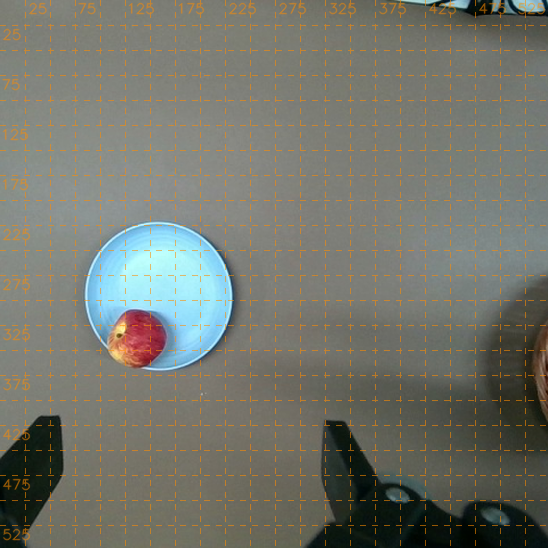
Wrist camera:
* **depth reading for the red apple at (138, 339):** 56 centimetres
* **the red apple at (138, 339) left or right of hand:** left
